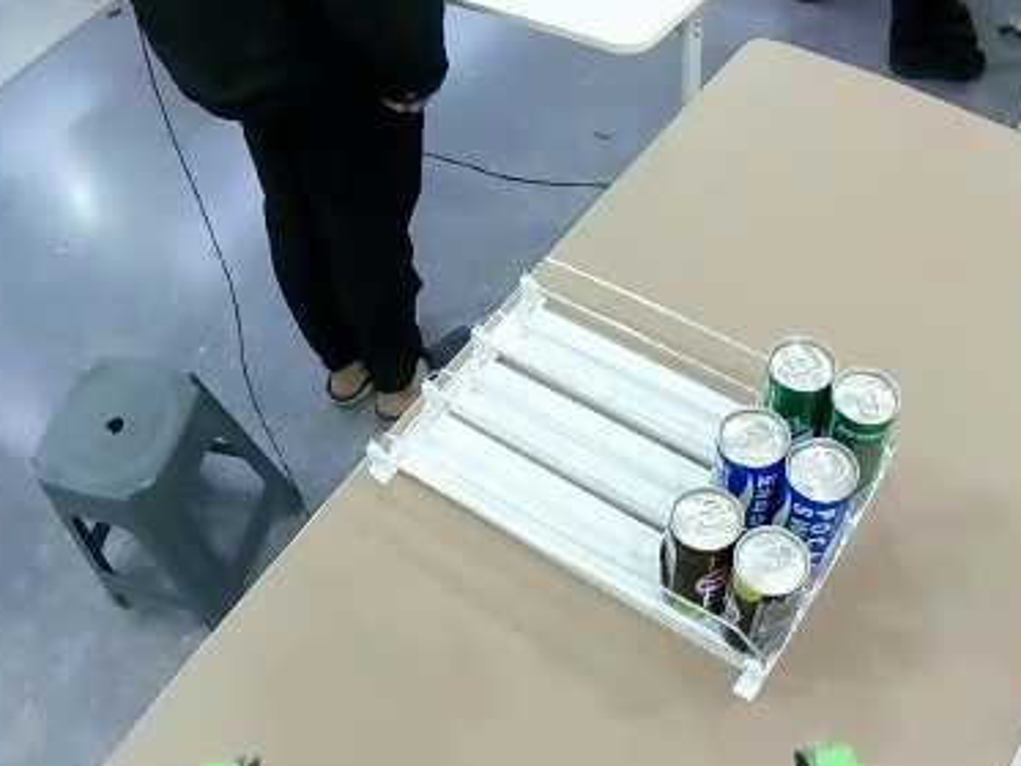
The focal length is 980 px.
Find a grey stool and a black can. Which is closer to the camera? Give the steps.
Grey stool: pixel (135, 428), depth: about 150.5 cm
Black can: pixel (707, 523), depth: about 66.1 cm
Compare the depths: 66.1 < 150.5
Answer: black can
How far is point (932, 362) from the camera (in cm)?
86.8
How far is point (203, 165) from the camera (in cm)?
251.0
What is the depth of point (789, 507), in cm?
67.2
